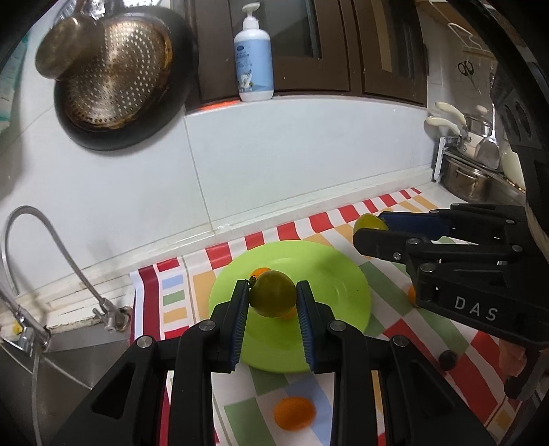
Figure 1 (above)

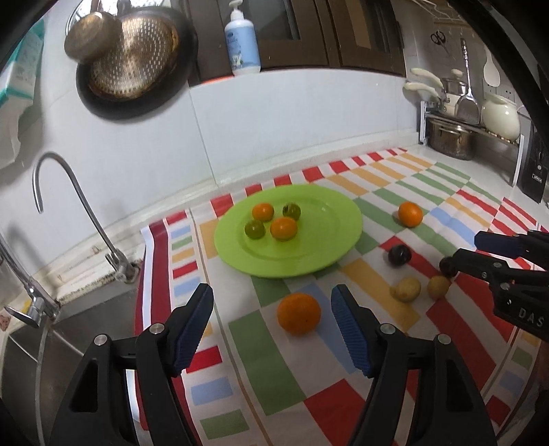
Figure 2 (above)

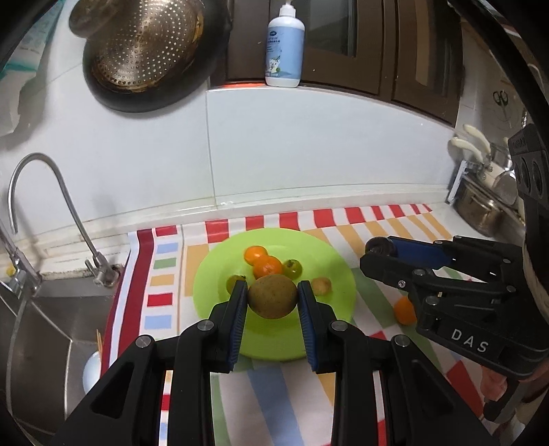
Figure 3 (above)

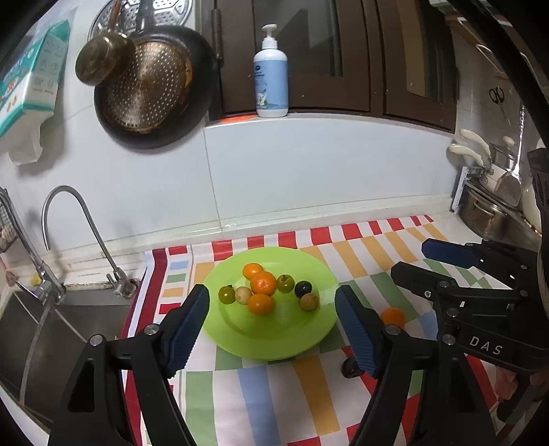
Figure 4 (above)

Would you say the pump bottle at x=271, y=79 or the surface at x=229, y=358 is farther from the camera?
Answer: pump bottle at x=271, y=79
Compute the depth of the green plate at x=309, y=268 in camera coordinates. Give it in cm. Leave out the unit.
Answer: 35.3
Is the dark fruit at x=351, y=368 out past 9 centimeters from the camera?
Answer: yes
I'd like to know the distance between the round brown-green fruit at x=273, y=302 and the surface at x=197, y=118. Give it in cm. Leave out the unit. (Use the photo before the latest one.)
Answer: 28.7
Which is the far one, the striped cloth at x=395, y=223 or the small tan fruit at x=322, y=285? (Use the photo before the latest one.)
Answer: striped cloth
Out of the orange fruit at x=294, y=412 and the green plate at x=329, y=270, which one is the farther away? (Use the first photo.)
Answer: green plate
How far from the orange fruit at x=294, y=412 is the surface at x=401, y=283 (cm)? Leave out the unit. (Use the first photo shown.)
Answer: 24.2
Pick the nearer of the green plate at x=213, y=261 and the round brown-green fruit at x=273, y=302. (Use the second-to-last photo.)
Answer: round brown-green fruit
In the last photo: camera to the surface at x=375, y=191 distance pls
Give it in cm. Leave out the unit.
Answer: 44.8
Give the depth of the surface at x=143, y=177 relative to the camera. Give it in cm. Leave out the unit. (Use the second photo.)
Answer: 33.4
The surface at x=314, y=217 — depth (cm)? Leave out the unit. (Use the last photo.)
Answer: 43.9
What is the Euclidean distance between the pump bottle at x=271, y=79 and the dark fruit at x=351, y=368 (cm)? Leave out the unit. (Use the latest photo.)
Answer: 43.8
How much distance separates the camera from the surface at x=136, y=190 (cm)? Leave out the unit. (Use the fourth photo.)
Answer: 34.2
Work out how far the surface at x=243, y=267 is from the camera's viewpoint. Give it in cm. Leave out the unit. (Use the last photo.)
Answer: 34.6
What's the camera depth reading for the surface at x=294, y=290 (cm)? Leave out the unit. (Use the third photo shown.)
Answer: 11.3
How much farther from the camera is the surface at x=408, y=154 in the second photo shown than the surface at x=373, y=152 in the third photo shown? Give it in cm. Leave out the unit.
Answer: 11.4
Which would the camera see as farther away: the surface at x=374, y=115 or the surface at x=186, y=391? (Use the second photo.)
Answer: surface at x=374, y=115
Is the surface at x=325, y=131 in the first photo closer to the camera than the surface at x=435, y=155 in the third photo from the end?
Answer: yes
